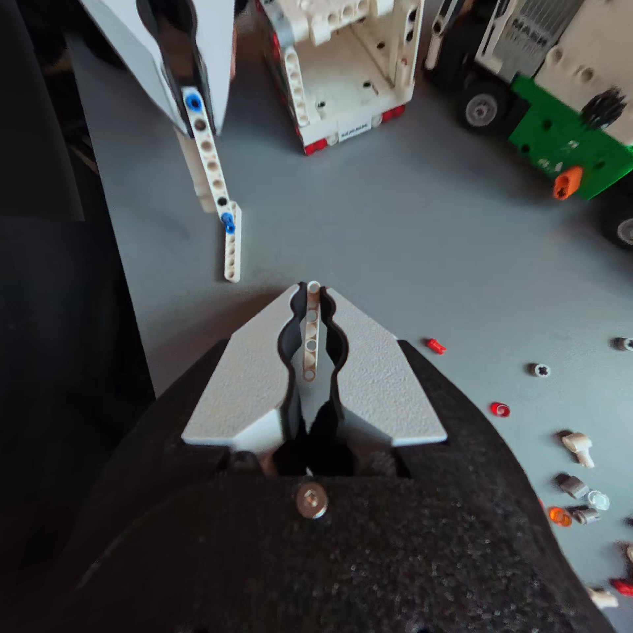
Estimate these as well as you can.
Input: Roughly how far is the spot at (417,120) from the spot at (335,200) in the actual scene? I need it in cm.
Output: 8.0 cm
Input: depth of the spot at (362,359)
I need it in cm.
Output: 8.7 cm
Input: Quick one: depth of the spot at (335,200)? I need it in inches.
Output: 7.1 in
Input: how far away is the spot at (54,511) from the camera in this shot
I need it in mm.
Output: 165 mm
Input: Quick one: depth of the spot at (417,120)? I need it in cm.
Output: 18.2 cm
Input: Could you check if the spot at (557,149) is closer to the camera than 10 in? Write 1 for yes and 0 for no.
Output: 1
